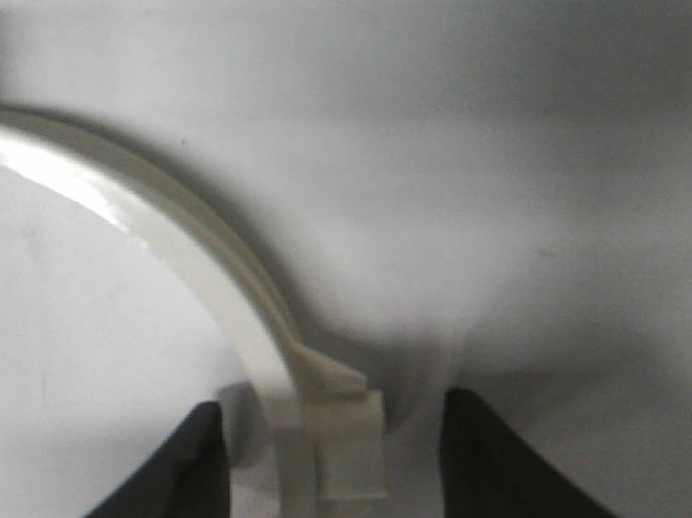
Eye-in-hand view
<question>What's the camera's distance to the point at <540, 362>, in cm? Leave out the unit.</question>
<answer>12.7</answer>
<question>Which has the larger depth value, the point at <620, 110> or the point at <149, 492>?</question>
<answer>point at <620, 110></answer>
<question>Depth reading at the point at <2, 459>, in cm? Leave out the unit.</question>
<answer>13.1</answer>
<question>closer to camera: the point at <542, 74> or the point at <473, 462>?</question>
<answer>point at <473, 462></answer>
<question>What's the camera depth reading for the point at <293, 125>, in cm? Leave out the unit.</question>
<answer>11.7</answer>
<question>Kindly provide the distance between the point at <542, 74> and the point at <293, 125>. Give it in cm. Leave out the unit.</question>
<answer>4.3</answer>
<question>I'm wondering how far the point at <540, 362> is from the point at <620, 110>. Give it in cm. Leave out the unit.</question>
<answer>4.7</answer>
